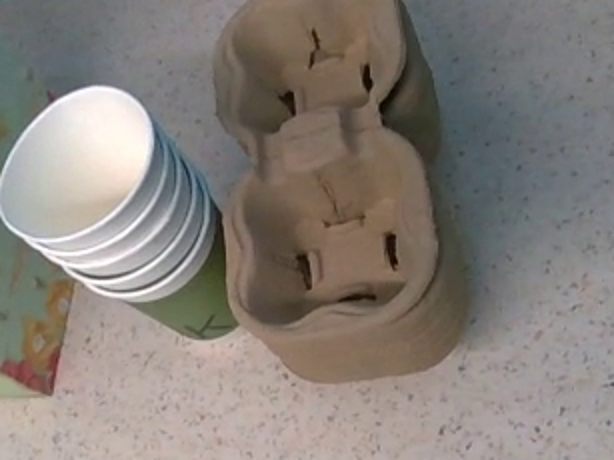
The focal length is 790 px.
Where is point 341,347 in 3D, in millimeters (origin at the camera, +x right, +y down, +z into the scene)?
(15, 54, 366)

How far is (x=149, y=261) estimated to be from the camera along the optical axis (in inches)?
15.13

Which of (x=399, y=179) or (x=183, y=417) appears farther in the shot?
(x=183, y=417)

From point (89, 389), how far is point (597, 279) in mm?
321

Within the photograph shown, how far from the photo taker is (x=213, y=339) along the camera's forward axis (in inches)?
19.80

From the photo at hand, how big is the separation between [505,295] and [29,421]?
1.063ft

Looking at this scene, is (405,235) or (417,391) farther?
(417,391)

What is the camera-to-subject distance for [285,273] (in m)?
0.41

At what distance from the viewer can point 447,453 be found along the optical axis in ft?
1.38

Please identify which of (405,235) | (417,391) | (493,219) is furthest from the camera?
(493,219)

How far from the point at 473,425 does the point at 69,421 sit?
10.39 inches

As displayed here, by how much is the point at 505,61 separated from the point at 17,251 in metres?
0.34

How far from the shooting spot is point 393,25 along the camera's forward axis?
1.367 feet

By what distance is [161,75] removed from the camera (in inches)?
25.09

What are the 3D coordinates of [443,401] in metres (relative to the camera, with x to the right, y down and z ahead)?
(0.073, 0.094, 0.436)

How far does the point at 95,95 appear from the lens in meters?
0.39

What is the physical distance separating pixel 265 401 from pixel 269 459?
0.118 ft

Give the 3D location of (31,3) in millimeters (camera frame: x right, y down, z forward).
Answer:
(-268, -221, 752)

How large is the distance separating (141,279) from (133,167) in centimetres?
5.8

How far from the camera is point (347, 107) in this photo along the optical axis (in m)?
0.41

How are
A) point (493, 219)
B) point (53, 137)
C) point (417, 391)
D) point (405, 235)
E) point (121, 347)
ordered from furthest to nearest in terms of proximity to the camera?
point (121, 347)
point (493, 219)
point (417, 391)
point (53, 137)
point (405, 235)

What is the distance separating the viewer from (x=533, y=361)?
1.415ft
